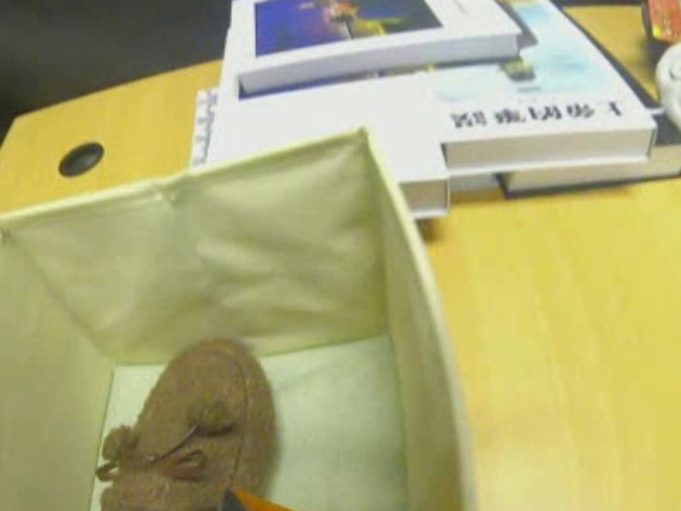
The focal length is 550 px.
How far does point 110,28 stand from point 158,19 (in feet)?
0.192

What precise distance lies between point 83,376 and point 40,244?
106 mm

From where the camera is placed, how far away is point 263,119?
1.283 ft

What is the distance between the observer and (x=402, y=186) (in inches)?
13.26

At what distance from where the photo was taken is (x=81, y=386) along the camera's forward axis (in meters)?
0.295

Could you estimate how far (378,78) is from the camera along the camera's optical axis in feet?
1.319

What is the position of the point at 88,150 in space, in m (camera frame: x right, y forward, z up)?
(-0.271, 0.556, 0.138)

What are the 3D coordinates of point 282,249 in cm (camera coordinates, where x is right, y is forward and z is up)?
(-2.9, 27.2, 0.3)

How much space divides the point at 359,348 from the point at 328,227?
113mm

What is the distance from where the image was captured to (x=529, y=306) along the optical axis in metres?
0.347

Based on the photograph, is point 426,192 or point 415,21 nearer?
point 426,192

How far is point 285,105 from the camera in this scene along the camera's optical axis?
396 mm

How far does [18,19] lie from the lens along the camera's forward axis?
510 millimetres

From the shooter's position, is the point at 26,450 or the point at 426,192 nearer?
the point at 26,450

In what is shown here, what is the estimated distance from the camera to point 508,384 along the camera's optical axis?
0.314 metres

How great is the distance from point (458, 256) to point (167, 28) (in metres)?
0.448

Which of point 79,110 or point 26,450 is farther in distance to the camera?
point 79,110
